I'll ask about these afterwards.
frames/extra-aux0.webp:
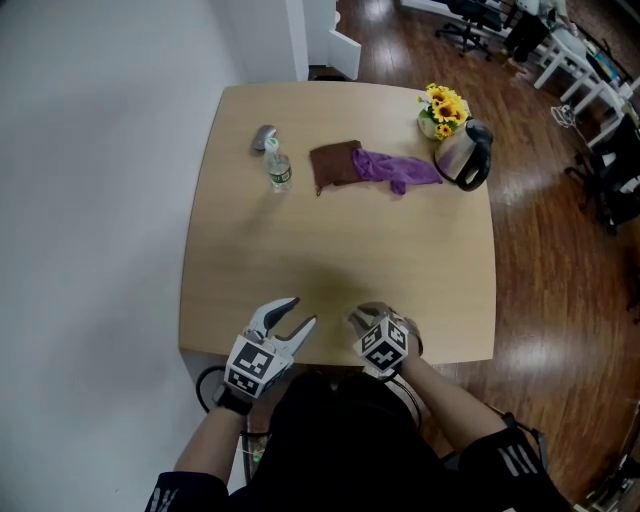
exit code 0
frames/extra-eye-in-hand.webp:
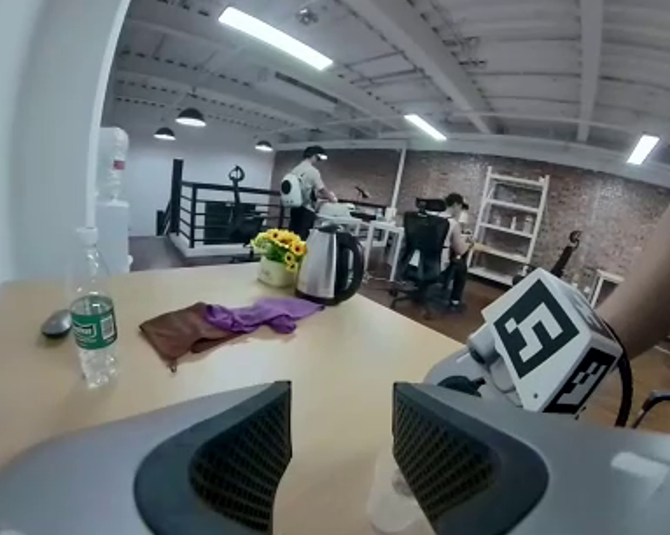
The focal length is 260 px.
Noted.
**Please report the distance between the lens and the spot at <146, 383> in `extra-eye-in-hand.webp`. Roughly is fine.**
1 ft.

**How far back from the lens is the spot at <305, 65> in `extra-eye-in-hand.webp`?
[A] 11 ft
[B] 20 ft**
A

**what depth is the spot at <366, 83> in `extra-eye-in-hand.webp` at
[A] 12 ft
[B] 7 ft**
A

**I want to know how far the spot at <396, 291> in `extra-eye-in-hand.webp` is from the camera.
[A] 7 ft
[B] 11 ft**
B

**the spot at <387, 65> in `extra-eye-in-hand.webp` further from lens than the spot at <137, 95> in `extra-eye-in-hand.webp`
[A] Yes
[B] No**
B

